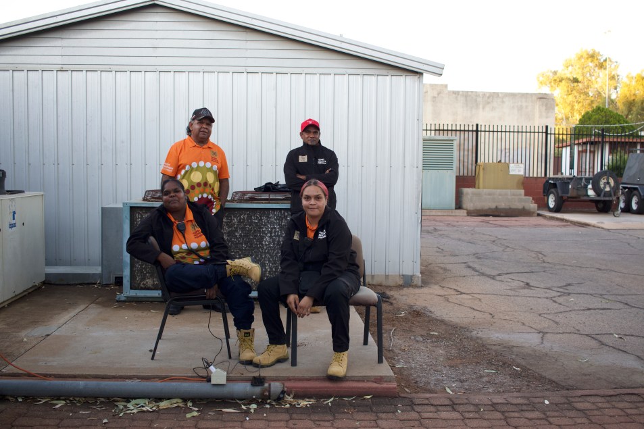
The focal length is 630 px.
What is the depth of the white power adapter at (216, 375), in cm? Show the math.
Opposite edges: (212, 365), (212, 384)
True size ~ 13.1 cm
Size in the image = 384 - 365 = 19 px
Depth = focal length * true size / size in the image = 630 * 13.1 / 19 = 434.4 cm
